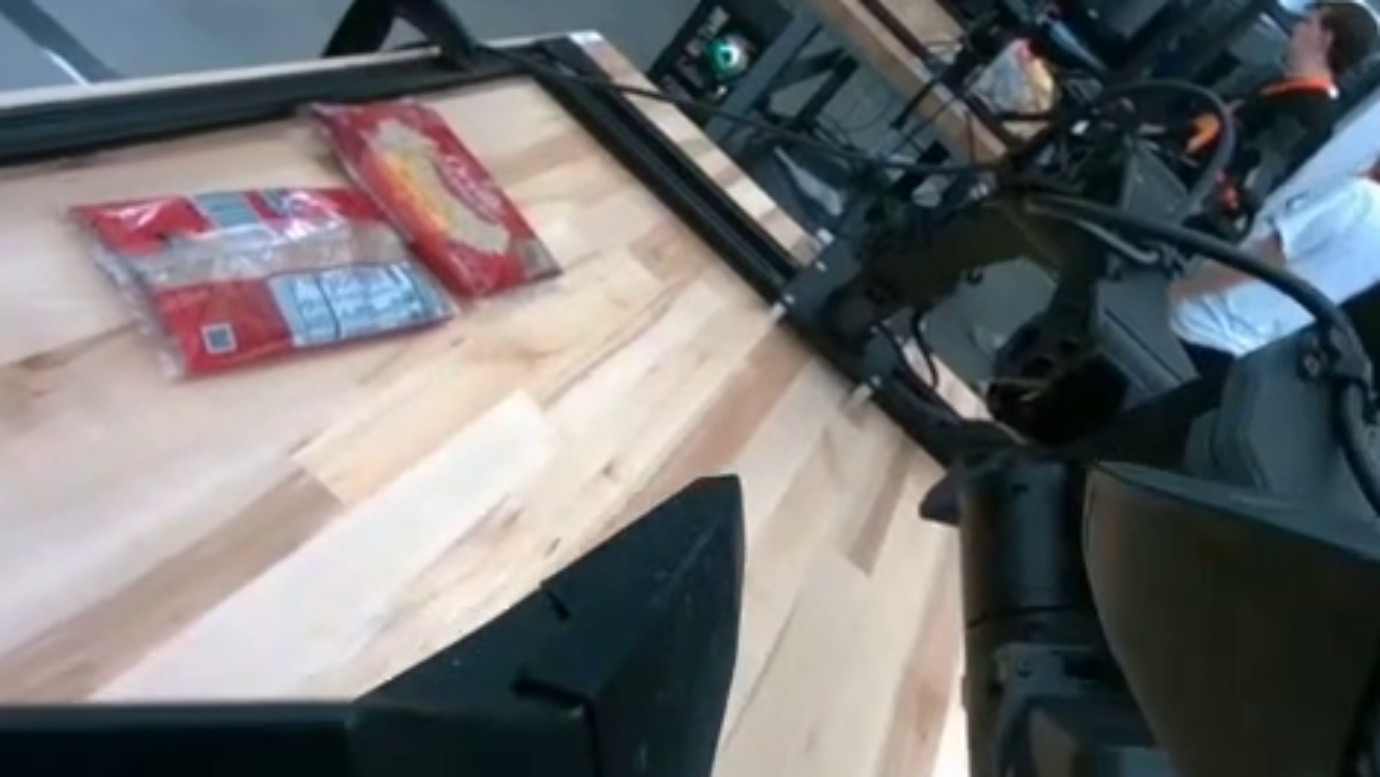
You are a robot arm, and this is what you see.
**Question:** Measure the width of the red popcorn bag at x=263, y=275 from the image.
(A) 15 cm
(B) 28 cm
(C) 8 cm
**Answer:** (A) 15 cm

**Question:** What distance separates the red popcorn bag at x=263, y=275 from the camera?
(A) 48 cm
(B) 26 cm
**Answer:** (A) 48 cm

